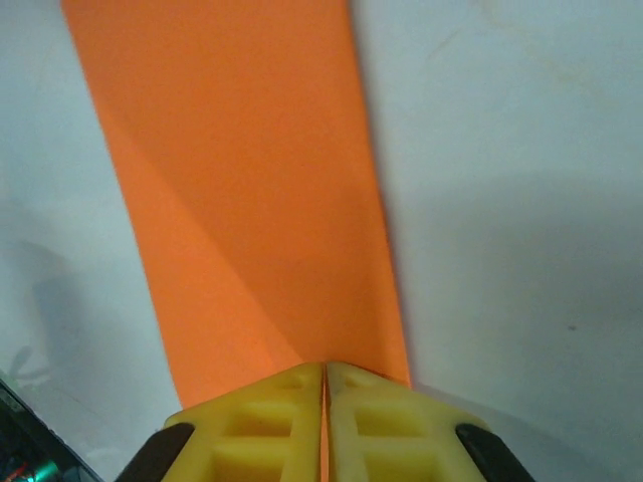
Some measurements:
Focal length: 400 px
[request] how far away is the spot at pixel [504, 217] from the camera in this shot
(in cm)
[reply] 6.7 centimetres.
[request] how far away is the spot at pixel [527, 416] from the camera in this shot
(in cm)
[reply] 7.4 centimetres.
[request] how far away is the spot at pixel [392, 263] from the camera in this shot
(in cm)
[reply] 8.2 centimetres.
